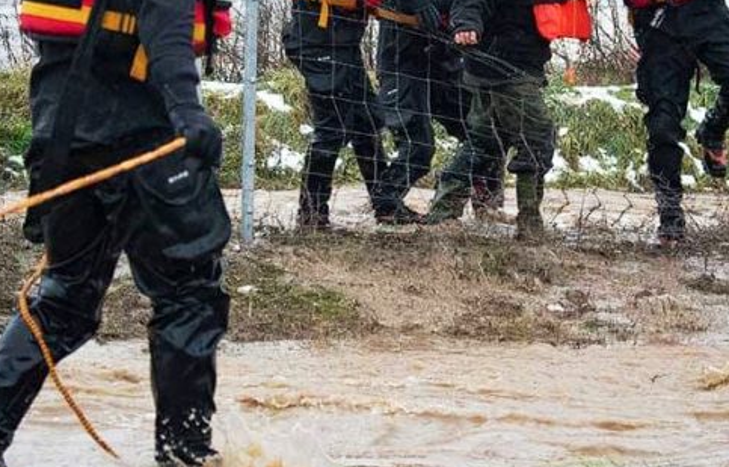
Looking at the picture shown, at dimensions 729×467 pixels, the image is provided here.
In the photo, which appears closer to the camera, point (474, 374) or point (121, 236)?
point (121, 236)

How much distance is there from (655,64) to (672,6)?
0.36 metres

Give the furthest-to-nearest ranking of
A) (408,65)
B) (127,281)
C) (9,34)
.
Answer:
(9,34), (408,65), (127,281)

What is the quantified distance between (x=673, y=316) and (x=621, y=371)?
108 centimetres

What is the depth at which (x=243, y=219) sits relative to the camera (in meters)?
10.4

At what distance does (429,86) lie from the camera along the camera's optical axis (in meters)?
12.0

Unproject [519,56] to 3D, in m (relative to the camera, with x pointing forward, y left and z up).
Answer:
(11.13, -0.84, 0.95)

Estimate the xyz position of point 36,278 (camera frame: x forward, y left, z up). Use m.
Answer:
(6.22, 0.98, -0.13)

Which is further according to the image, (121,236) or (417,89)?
(417,89)

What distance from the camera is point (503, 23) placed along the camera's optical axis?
36.5 ft

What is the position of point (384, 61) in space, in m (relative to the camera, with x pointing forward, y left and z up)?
(11.89, -0.11, 0.99)

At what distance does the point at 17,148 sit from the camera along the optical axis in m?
13.5

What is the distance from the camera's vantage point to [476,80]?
1118cm

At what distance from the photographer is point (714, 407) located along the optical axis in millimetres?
7996

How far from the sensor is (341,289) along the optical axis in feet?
31.9

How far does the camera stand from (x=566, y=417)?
7.77 m

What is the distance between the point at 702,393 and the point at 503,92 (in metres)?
3.31

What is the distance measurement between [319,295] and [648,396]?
1.99m

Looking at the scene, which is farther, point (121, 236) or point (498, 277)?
point (498, 277)

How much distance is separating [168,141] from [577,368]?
311 cm

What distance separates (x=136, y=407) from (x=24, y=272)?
2.16 metres

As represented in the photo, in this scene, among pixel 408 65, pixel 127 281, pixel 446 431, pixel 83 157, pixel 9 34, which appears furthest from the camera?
pixel 9 34

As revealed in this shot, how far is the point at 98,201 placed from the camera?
6027 mm
